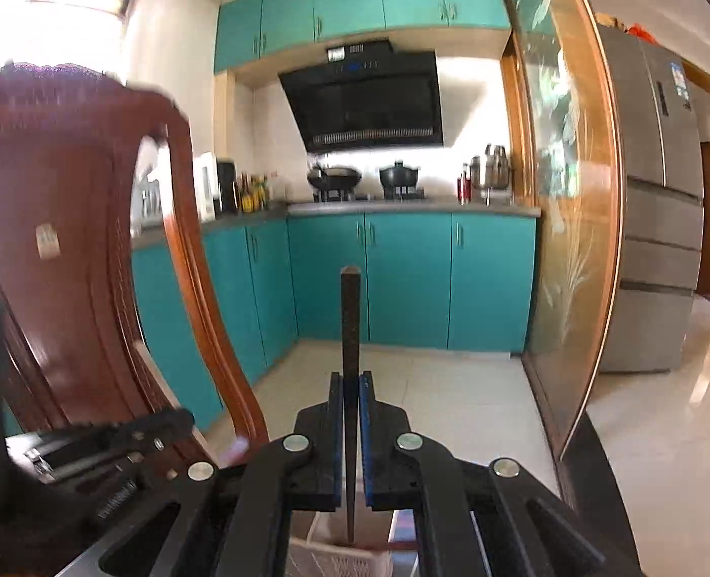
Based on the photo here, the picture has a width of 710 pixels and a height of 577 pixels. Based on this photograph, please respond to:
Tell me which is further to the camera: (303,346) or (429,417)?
(303,346)

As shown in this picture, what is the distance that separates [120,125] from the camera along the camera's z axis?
241 millimetres

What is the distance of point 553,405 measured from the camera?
38.12 inches

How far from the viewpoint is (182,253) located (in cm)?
33.8

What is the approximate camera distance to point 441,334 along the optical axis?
1593mm

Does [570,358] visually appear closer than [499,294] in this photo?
Yes

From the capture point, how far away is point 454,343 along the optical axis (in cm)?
158.7

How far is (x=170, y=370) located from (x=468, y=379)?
1.279 meters

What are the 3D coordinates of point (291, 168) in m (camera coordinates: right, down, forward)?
(-0.446, -0.848, 2.060)

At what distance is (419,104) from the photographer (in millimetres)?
1569

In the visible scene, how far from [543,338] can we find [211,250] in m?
1.450

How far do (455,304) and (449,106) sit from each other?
1282 millimetres

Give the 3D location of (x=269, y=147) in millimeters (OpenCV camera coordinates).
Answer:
(-620, -1036, 2060)

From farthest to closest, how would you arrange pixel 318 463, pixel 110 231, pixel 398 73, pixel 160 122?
pixel 398 73 → pixel 160 122 → pixel 110 231 → pixel 318 463

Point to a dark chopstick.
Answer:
(350, 329)

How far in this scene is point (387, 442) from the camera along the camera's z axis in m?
0.081

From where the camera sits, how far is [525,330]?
57.29 inches

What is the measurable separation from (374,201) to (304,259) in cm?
49.4

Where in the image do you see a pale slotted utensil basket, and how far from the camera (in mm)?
(339,570), 202 mm
